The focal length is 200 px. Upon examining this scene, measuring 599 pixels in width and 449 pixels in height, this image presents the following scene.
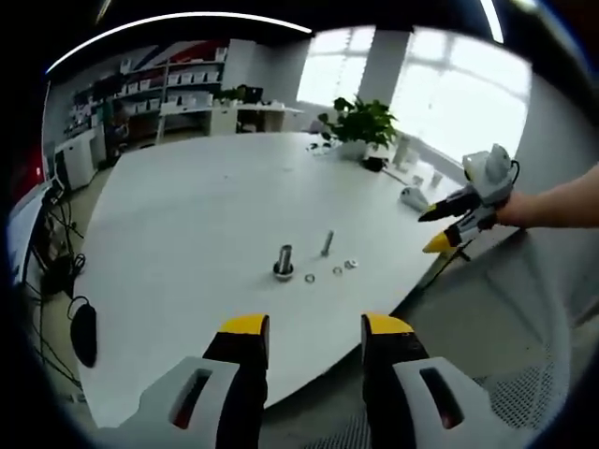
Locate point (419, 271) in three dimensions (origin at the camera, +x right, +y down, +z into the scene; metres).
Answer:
(0.258, 0.103, 0.421)

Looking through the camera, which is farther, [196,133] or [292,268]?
[196,133]

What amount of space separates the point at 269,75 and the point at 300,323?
5857mm

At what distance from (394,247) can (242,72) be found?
18.018 ft

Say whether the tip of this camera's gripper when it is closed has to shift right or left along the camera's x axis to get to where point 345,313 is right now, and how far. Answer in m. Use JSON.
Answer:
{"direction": "right", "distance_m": 0.058}

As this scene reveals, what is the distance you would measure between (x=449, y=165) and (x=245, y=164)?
2.399 meters

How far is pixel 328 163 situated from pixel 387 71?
2.383 meters

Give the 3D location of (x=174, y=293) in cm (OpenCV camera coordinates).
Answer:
(-22.5, 10.5, 25.4)

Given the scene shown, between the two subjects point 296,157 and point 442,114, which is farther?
point 442,114

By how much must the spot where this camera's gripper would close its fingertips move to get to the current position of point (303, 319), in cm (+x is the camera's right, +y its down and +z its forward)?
(-1.1, 8.9, 15.8)

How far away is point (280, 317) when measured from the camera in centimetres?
27.6

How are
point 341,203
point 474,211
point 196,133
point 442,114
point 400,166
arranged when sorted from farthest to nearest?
1. point 196,133
2. point 442,114
3. point 400,166
4. point 341,203
5. point 474,211

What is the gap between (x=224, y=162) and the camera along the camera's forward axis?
2.215 feet

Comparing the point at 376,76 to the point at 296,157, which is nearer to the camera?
the point at 296,157

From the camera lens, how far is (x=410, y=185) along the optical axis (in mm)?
922

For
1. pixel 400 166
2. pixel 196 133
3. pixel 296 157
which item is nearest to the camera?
pixel 296 157

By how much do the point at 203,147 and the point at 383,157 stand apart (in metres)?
1.037

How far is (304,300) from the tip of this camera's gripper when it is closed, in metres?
0.197

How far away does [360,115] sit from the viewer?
848 mm

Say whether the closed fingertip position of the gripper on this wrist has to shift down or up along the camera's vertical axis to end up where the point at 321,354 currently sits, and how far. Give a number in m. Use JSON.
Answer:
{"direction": "down", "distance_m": 0.127}

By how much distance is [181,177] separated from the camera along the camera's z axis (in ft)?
1.748

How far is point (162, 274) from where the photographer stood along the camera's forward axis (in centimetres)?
27.0

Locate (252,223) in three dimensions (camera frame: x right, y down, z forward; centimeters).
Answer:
(-13.6, -1.3, 43.3)

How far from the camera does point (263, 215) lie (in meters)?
0.463

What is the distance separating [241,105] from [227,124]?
0.771 m

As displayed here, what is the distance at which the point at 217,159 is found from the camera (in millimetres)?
686

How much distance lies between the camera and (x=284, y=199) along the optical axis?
53.9cm
